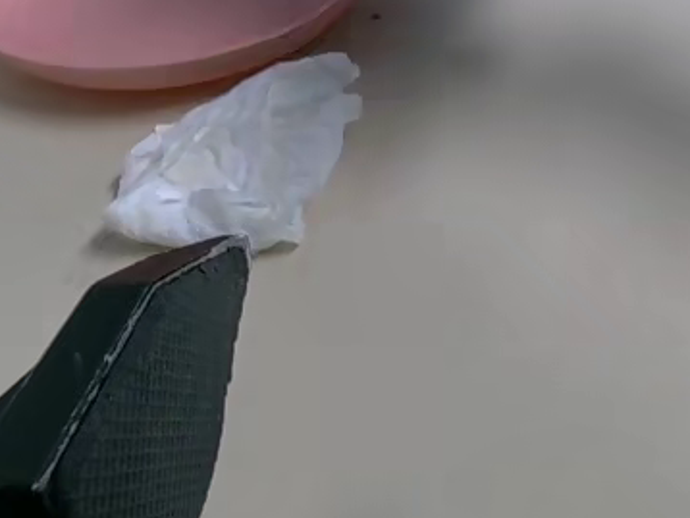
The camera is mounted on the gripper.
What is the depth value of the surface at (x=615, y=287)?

The surface at (x=615, y=287) is at a depth of 229 mm.

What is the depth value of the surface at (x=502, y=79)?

The surface at (x=502, y=79) is at a depth of 306 mm.

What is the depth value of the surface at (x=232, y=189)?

The surface at (x=232, y=189) is at a depth of 257 mm.

